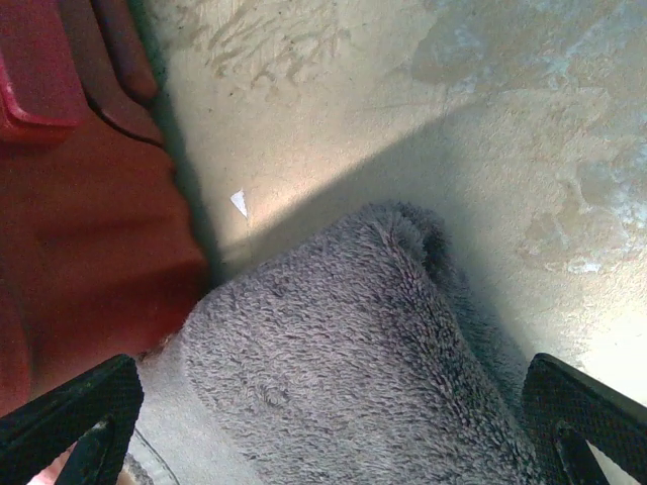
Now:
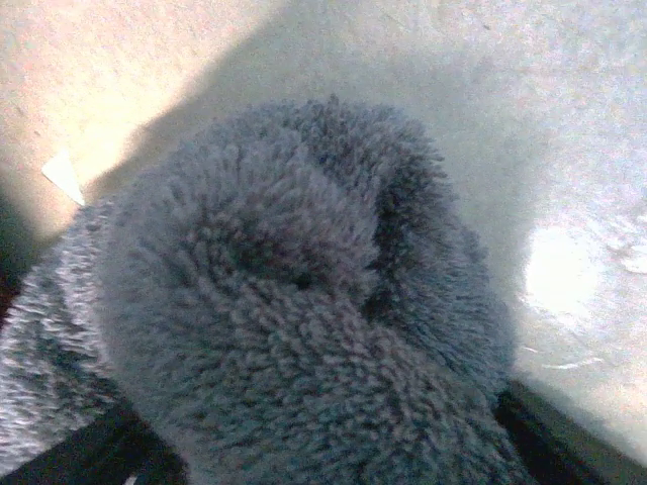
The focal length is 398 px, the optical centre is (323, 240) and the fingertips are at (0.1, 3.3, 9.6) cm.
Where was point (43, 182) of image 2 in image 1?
[229, 204]
